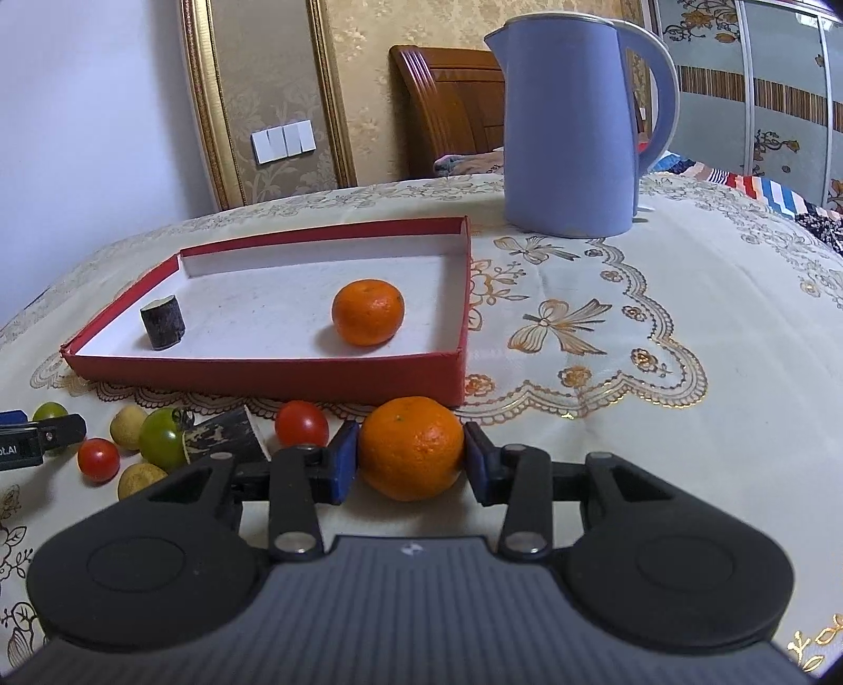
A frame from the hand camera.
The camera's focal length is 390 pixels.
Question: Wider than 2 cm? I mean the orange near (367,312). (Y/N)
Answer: Y

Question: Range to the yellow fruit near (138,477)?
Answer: ~13.9 cm

